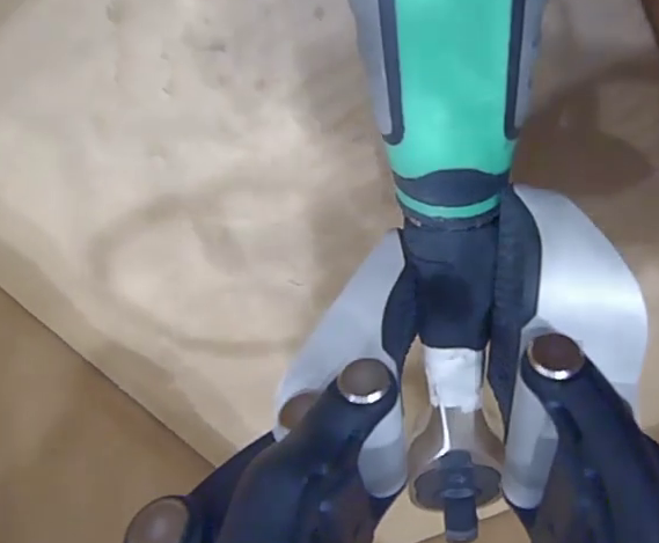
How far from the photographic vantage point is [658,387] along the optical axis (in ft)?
0.631

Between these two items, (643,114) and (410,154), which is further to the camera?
(643,114)

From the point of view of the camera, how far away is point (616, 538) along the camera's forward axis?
0.059 m

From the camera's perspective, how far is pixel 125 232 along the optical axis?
0.197 m

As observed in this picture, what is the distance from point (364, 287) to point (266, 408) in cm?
13.4

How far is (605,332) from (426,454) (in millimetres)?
58

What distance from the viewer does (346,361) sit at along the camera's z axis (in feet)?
0.315

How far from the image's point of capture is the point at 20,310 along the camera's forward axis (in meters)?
0.219

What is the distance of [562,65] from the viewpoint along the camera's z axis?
0.443 ft

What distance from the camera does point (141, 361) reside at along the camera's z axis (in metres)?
0.227

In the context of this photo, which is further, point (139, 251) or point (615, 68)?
point (139, 251)

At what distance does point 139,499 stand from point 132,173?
0.113 m

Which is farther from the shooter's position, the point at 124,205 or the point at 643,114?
the point at 124,205

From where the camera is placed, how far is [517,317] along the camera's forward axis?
0.324 feet

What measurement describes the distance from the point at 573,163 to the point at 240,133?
9.6 cm

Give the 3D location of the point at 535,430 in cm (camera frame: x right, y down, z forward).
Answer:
(3.0, 2.5, 8.2)

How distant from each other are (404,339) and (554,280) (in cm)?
3.1

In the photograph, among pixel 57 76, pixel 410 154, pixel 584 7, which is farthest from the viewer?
pixel 57 76

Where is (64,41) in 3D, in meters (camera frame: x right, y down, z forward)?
(-0.069, -0.060, 0.164)

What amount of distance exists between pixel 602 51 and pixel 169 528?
13.4cm

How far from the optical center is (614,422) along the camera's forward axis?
72 mm

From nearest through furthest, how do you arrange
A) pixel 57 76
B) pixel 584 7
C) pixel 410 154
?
pixel 410 154 < pixel 584 7 < pixel 57 76

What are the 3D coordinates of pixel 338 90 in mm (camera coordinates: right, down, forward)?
(2, -48, 156)
